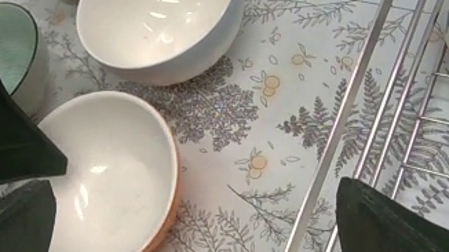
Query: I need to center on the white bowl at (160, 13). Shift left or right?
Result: Left
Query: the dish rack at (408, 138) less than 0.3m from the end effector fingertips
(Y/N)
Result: Y
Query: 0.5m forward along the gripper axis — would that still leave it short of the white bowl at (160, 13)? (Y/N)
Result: N
